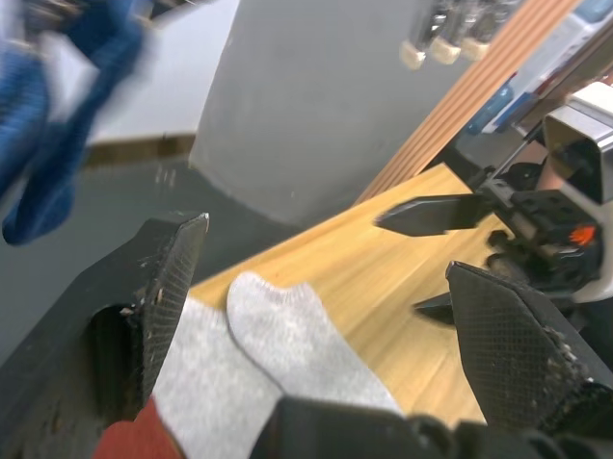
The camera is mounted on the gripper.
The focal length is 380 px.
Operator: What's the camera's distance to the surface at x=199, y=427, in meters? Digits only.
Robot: 0.233
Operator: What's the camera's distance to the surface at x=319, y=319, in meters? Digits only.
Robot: 0.330
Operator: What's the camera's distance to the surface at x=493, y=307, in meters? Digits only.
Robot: 0.085
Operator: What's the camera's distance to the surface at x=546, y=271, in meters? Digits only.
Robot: 0.193
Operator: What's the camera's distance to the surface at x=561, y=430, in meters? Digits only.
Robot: 0.064
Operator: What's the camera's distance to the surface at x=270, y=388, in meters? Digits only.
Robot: 0.268
